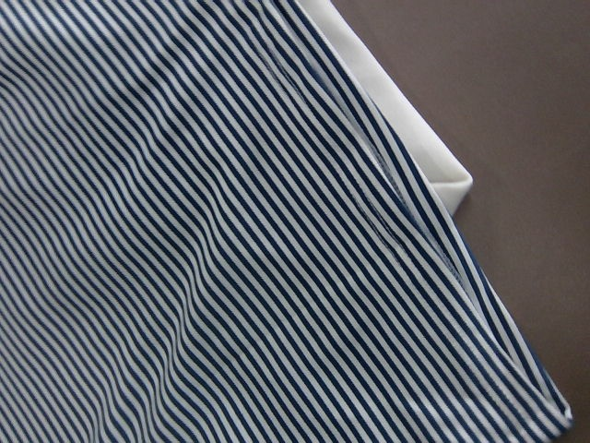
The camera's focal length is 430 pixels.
The surface at (417,330) and the surface at (336,252) are 59 mm apart.
The camera depth at the surface at (512,174) is 223 mm.
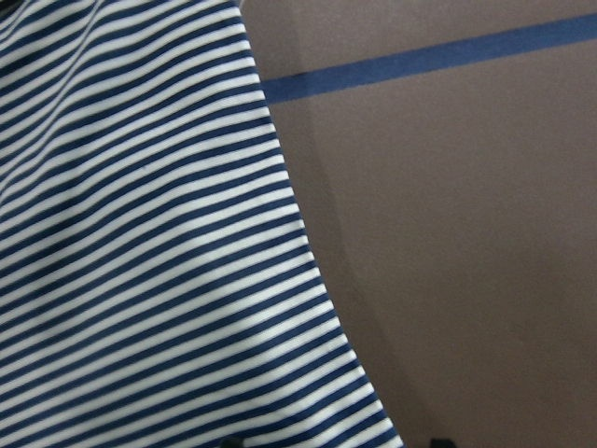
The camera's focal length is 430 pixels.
The surface at (143,315) and the surface at (354,22) are 138 mm apart.
The camera depth at the surface at (326,186) is 168 mm.
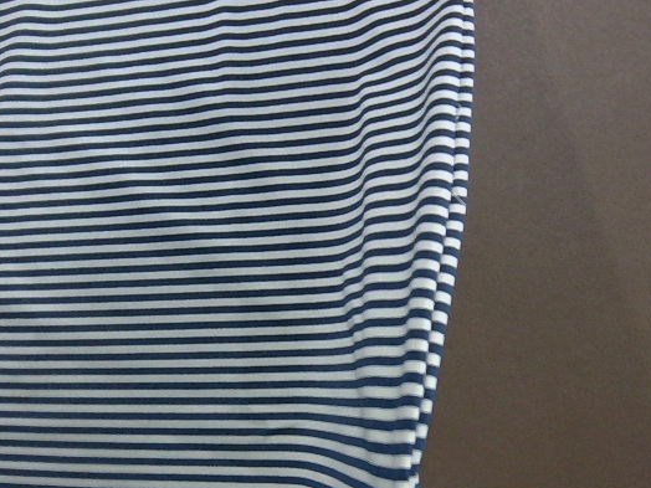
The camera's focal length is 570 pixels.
The surface at (419,54) and the surface at (291,401) are 138 mm apart.
The camera depth at the surface at (150,469) is 213 mm.
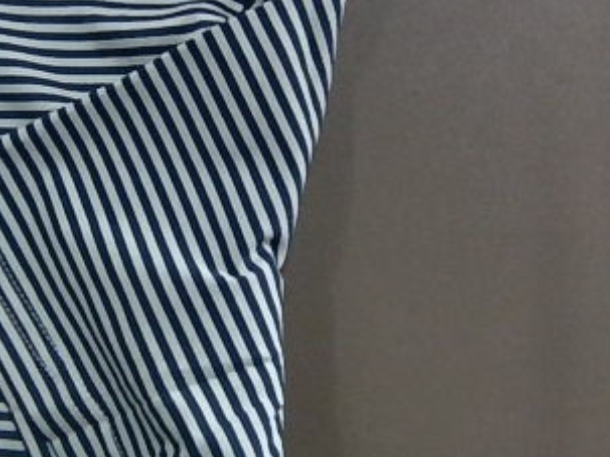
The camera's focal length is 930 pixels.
The surface at (53,184) and the surface at (51,186) are 1 mm apart.
The camera depth at the surface at (176,393) is 283 mm.
